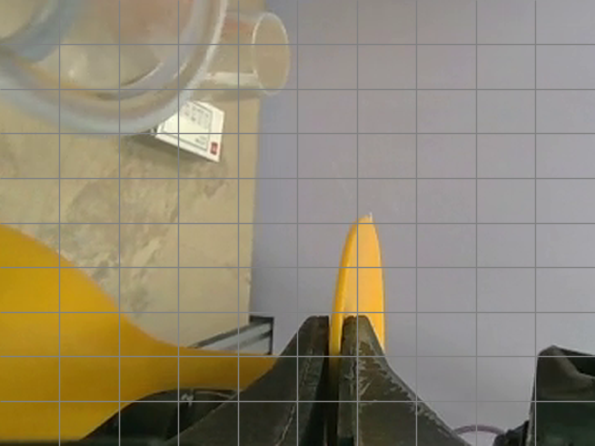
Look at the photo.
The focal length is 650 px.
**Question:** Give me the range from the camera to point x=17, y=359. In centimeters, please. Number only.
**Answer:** 14.7

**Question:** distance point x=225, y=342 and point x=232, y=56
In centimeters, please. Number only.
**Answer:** 42.1

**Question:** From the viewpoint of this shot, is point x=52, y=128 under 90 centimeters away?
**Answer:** yes

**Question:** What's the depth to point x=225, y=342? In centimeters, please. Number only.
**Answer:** 78.1

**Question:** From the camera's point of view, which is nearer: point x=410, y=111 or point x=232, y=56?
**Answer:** point x=232, y=56

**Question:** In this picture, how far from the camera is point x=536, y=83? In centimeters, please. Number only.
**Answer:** 72.8

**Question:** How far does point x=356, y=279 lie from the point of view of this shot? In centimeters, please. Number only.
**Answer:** 14.7

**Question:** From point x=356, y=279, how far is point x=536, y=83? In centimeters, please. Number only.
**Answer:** 66.4

